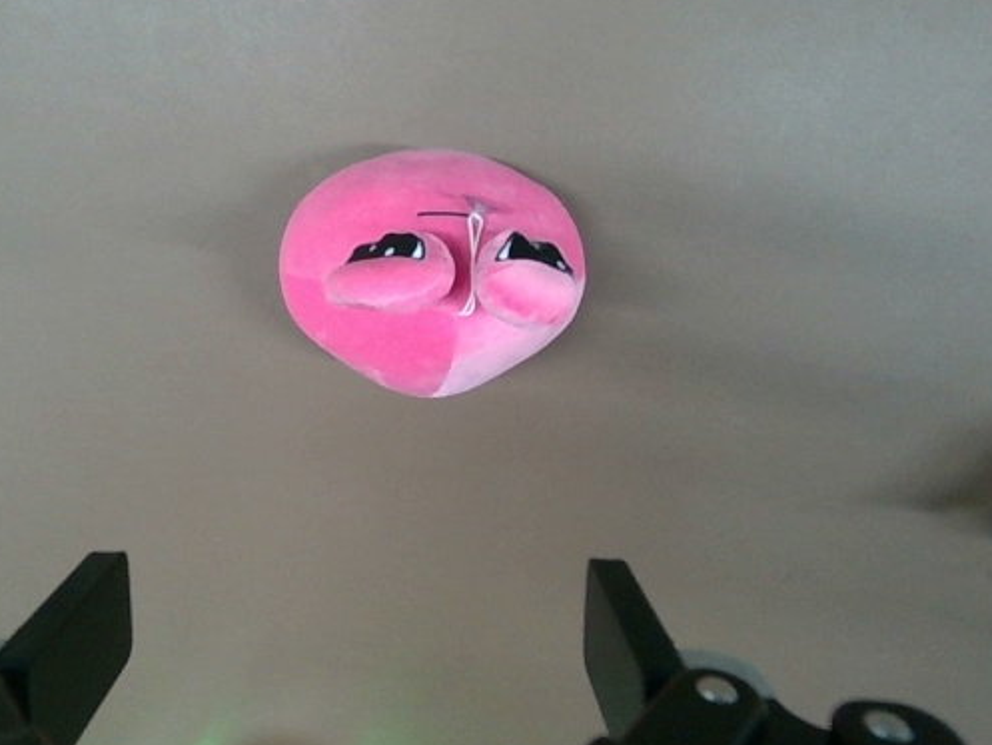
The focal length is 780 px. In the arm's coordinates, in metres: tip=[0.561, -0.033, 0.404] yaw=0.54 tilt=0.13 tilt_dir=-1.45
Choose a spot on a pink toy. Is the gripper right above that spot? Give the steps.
Pink toy: pixel (432, 270)
Where the gripper would land: (413, 331)
Error right in the image ~ 0.012 m
Error up in the image ~ 0.041 m
Image right, in the arm's axes = (cos(yaw), sin(yaw)) = (cos(0.54), sin(0.54)) = (0.858, 0.514)
Image up, in the arm's axes = (-sin(yaw), cos(yaw)) = (-0.514, 0.858)
Move = error right * image right + error up * image up = 0.012 * (0.858, 0.514) + 0.041 * (-0.514, 0.858) = (-0.011, 0.041) m
New position = tip + move = (0.561, -0.033) + (-0.011, 0.041) = (0.550, 0.008) m
Length of the move = sqrt((-0.011)**2 + 0.041**2) = 0.042 m
Lined up (within 0.02 m)? 0.042 >= 0.02, so no
